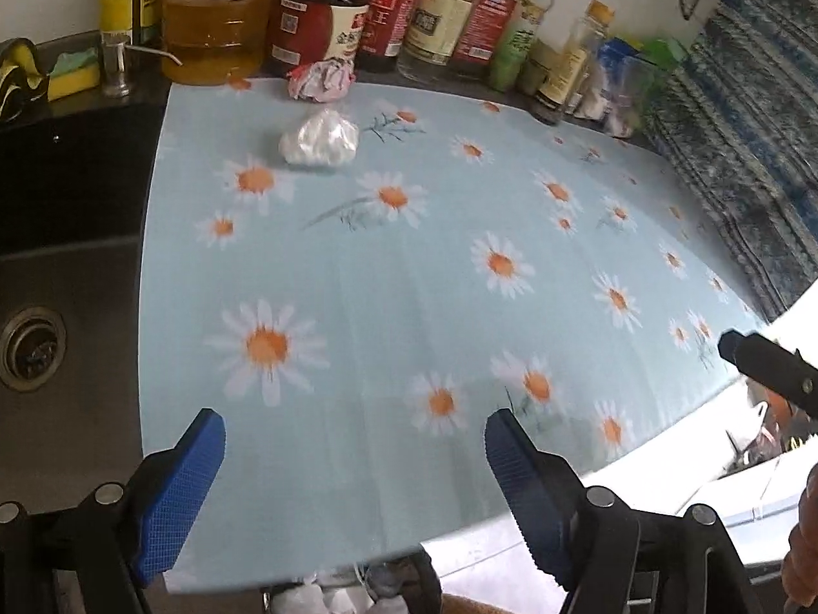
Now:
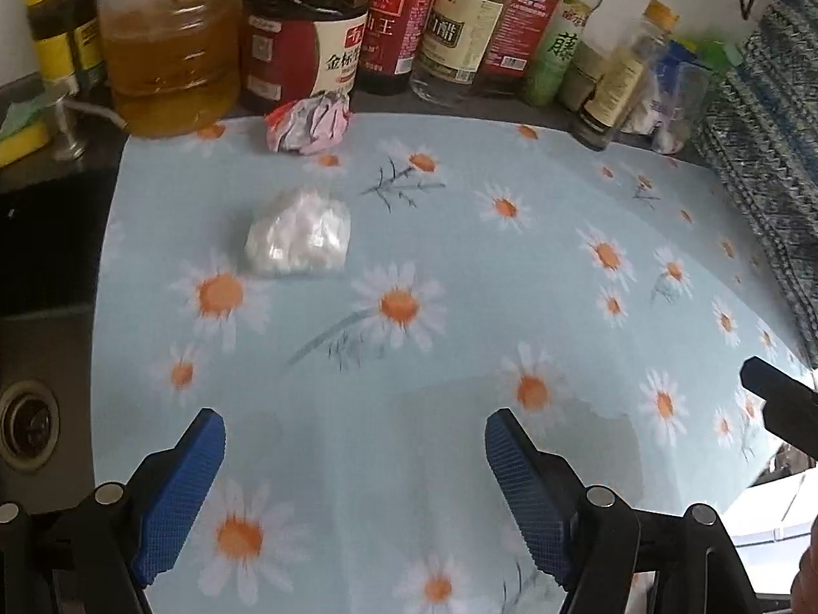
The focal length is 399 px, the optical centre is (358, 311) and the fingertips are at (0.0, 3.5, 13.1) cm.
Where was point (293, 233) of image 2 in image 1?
[319, 132]
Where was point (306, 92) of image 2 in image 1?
[320, 58]
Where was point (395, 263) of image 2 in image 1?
[388, 172]
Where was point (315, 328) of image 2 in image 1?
[330, 203]
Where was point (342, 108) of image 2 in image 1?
[348, 70]
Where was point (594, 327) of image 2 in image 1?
[549, 233]
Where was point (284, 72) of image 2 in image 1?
[303, 43]
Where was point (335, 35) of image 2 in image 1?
[346, 17]
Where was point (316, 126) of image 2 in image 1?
[328, 80]
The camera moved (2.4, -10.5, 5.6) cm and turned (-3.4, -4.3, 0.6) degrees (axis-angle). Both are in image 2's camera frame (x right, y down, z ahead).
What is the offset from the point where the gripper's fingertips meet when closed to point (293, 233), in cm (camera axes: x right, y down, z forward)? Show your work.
Match in image 1: (319, 132)
Lens distortion: too large to triangulate
Depth ≈ 20.4 cm
Right of the camera = (x - centre x) · depth / focal length = (293 - 358) · 20.4 / 399 = -3.3 cm
Down from the camera = (y - centre y) · depth / focal length = (233 - 311) · 20.4 / 399 = -4.0 cm
From the fingertips = (right, down, depth) - fingertips = (-3.3, -4.0, 20.4) - (0.0, 3.5, 13.1) = (-3.3, -7.5, 7.3) cm
Between the fingers? no
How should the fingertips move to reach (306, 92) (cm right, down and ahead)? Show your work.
Match in image 1: (320, 58)
Lens distortion: too large to triangulate
Depth ≈ 28.0 cm
Right of the camera ≈ -4.1 cm
Down from the camera ≈ -17.3 cm
From the fingertips = (right, down, depth) - fingertips = (-4.1, -17.3, 28.0) - (0.0, 3.5, 13.1) = (-4.1, -20.8, 14.9) cm
Between the fingers? no
